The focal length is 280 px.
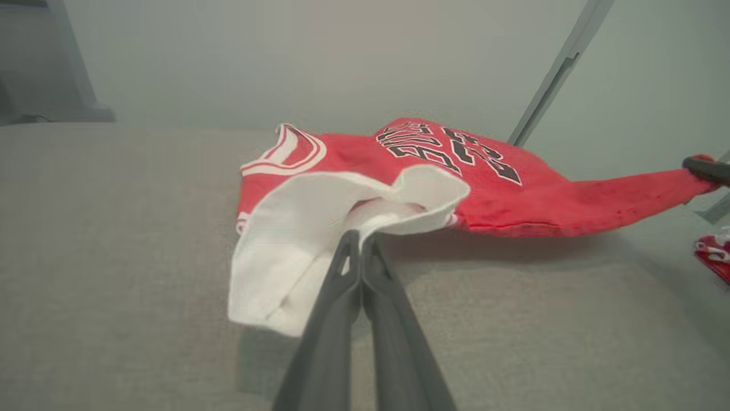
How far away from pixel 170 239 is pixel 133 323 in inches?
2.67

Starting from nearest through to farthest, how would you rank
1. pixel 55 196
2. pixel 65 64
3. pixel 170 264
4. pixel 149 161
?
1. pixel 170 264
2. pixel 55 196
3. pixel 149 161
4. pixel 65 64

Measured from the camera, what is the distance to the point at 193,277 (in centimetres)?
18.4

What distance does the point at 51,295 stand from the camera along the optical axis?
0.510 ft

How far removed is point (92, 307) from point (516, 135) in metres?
0.844

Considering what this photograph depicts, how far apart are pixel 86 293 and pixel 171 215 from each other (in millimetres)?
78

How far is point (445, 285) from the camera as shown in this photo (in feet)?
0.743

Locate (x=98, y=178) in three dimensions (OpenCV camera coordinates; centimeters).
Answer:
(-23.6, -3.5, 24.0)

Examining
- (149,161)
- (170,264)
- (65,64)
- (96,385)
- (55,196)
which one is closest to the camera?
(96,385)

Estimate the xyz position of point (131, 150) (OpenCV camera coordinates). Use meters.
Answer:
(-0.245, -0.072, 0.287)

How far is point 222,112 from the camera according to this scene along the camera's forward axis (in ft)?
1.882

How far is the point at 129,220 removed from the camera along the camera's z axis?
0.209 m

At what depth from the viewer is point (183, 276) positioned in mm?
183

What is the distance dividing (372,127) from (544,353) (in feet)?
1.883

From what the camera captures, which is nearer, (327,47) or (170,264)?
(170,264)

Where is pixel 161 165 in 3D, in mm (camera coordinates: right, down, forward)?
(-202, -53, 275)

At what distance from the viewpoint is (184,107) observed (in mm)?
552

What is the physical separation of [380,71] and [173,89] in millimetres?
409

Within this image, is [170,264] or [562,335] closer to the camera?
[170,264]

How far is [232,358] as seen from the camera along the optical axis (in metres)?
0.154

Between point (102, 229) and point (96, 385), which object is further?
point (102, 229)

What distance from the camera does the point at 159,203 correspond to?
230 millimetres

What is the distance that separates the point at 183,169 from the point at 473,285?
29.4 centimetres
